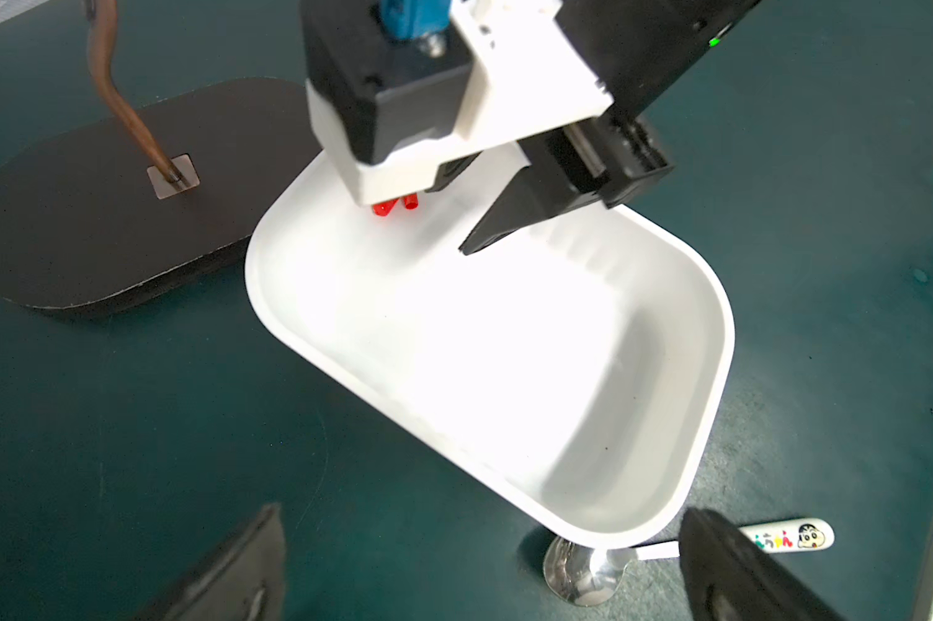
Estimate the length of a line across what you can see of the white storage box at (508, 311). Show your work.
Physical size ≈ 24.4 cm
Edges: (304, 171), (703, 446)
Apparent size = √((703 − 304)² + (446 − 171)²) = 485 px
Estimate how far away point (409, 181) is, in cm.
10.8
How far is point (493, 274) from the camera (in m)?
0.285
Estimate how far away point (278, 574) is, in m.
0.093
